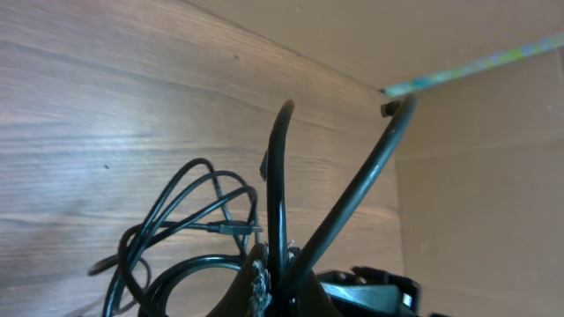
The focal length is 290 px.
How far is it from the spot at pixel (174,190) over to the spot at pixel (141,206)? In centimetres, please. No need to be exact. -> Approx. 5 centimetres.
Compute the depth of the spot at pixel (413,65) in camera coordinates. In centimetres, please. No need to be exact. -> Approx. 79 centimetres.
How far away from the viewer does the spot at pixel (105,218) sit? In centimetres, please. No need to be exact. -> Approx. 39 centimetres.
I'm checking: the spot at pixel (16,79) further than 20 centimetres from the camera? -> Yes.
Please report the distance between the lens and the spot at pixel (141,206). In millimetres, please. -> Approx. 426 millimetres.
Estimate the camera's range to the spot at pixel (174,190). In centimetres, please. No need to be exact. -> Approx. 46 centimetres.
